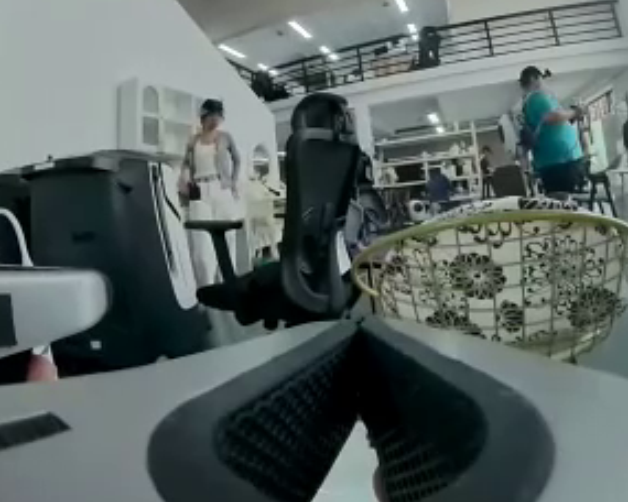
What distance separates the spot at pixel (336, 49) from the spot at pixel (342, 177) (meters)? approx. 5.543 m
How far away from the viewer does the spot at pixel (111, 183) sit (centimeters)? approx. 128.2 cm
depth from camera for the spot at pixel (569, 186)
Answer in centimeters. approx. 217.2 cm
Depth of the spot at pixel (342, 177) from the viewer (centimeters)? approx. 130.0 cm
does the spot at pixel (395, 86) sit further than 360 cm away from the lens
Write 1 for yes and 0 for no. 1
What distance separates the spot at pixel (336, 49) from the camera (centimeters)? approx. 557.2 cm
